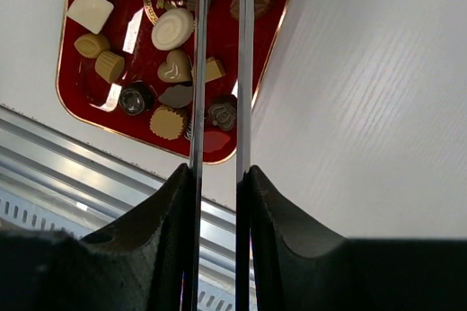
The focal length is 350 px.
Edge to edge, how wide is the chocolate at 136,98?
That'd be about 1 inch.

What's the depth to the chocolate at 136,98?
I'd estimate 12 inches.

